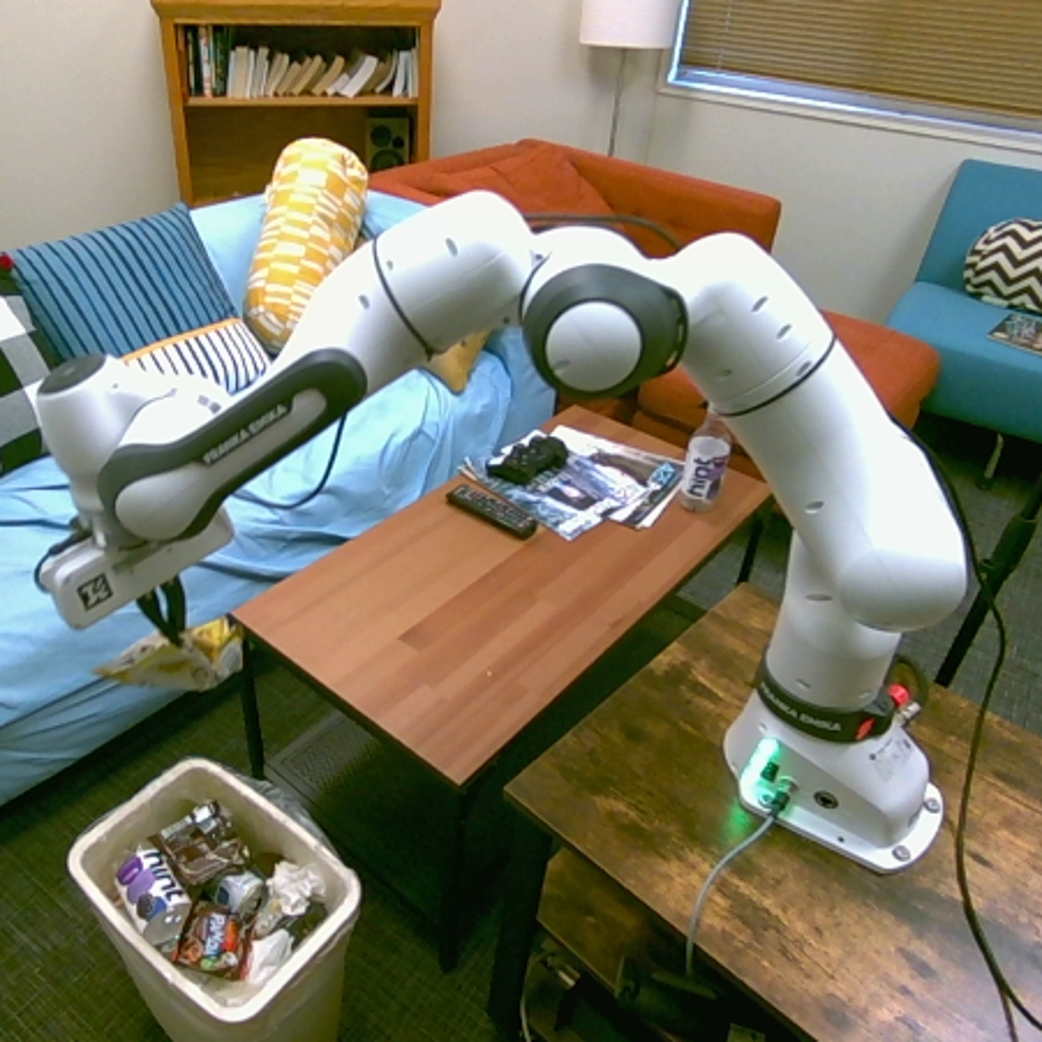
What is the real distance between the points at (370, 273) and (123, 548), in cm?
39.0
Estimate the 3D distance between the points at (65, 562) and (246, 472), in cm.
25.6
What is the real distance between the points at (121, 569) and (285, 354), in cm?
33.0
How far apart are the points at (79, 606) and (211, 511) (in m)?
0.23
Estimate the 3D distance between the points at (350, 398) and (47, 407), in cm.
28.6
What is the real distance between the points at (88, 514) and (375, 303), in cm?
36.0
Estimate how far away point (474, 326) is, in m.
0.76
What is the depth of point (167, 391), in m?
0.84
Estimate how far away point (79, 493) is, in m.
0.88
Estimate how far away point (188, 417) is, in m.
0.81
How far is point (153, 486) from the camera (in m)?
0.76
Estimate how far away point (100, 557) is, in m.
0.91
